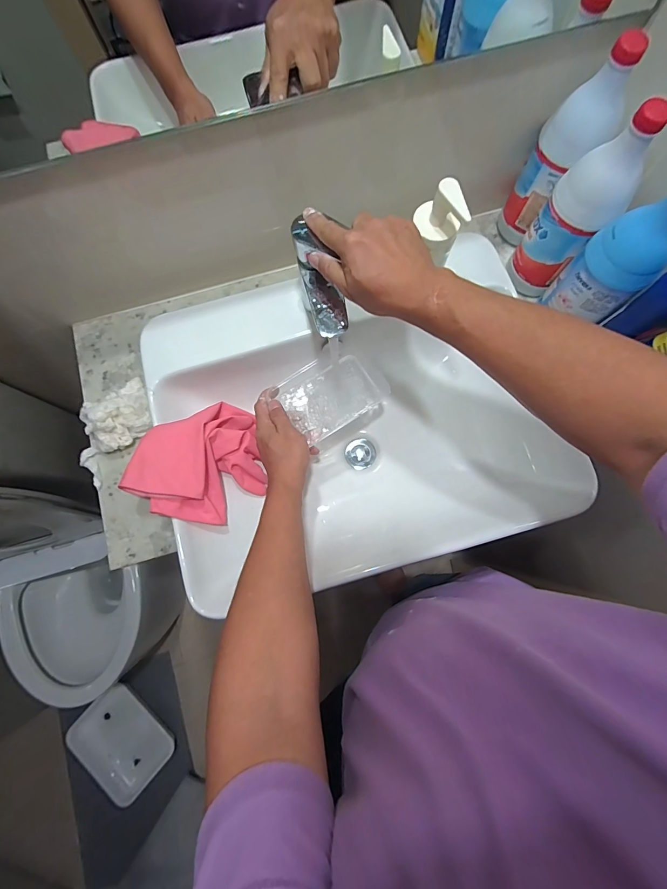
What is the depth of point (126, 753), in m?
1.18
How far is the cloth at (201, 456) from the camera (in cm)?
54.8
